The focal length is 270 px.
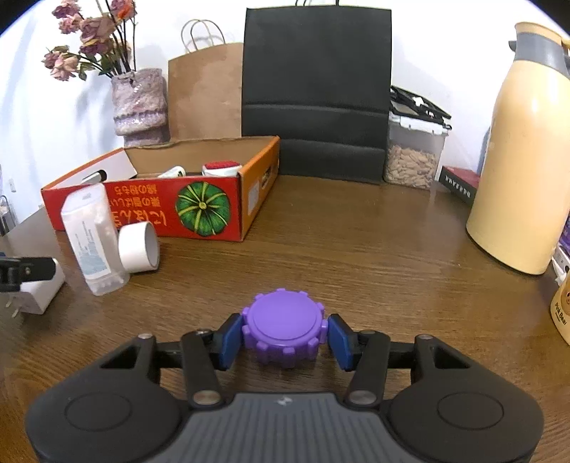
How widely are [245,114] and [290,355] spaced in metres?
0.427

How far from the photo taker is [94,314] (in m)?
0.174

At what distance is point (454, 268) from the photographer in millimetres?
235

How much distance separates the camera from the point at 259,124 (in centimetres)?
42.3

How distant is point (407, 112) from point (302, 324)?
415 mm

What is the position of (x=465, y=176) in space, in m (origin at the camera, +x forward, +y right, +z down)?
(0.403, 0.342, -0.154)

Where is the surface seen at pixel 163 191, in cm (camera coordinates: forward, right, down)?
(23.7, -12.1, -6.5)

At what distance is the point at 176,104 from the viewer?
0.483 meters

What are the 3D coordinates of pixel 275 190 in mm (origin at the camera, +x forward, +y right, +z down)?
(386, -15, -100)

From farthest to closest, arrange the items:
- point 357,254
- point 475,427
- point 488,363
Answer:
point 357,254 → point 488,363 → point 475,427

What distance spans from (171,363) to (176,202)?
0.191 metres

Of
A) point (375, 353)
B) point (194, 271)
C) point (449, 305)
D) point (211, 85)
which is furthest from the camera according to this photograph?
point (211, 85)

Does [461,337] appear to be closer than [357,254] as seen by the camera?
Yes

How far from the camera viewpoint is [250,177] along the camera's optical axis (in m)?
0.255

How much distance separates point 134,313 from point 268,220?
18.3 centimetres

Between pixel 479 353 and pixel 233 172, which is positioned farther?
pixel 233 172

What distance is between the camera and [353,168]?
16.67 inches

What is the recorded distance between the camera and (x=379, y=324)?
180mm

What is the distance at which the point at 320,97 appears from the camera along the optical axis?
377 mm

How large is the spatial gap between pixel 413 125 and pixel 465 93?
213mm

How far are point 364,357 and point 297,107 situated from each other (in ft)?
1.394

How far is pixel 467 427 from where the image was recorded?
0.038 meters

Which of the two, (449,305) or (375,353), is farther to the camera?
(449,305)
